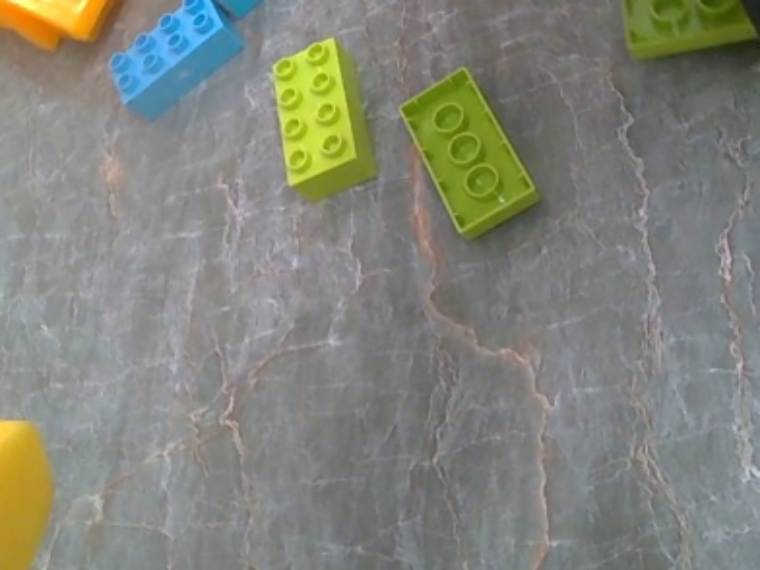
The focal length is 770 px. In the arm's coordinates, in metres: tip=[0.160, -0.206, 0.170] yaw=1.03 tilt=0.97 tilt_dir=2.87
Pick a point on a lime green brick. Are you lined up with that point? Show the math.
Lime green brick: at (485, 185)
Spot straight below the gripper: (634, 517)
Gap right in the picture ≈ -0.038 m
Gap up in the picture ≈ 0.114 m
Picture right, in the arm's axes = (cos(yaw), sin(yaw)) = (cos(1.03), sin(1.03)) = (0.515, 0.857)
Picture up, in the arm's axes = (-sin(yaw), cos(yaw)) = (-0.857, 0.515)
Move = gap right · picture right + gap up · picture up = -0.038 · (0.515, 0.857) + 0.114 · (-0.857, 0.515) = (-0.117, 0.026) m
New position = tip + move = (0.160, -0.206) + (-0.117, 0.026) = (0.043, -0.180) m
Length of the move = √((-0.117)² + 0.026²) = 0.120 m
Lined up (within 0.02 m)? 0.120 ≥ 0.02, so no
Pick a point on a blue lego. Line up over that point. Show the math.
Blue lego: at (171, 59)
Spot straight below the gripper: (634, 517)
Gap right in the picture ≈ -0.190 m
Gap up in the picture ≈ 0.207 m
Picture right, in the arm's axes = (cos(yaw), sin(yaw)) = (cos(1.03), sin(1.03)) = (0.515, 0.857)
Picture up, in the arm's axes = (-sin(yaw), cos(yaw)) = (-0.857, 0.515)
Move = gap right · picture right + gap up · picture up = -0.190 · (0.515, 0.857) + 0.207 · (-0.857, 0.515) = (-0.275, -0.056) m
New position = tip + move = (0.160, -0.206) + (-0.275, -0.056) = (-0.115, -0.262) m
Length of the move = √((-0.275)² + (-0.056)²) = 0.281 m
Lined up already (within 0.02 m)? 0.281 ≥ 0.02, so no
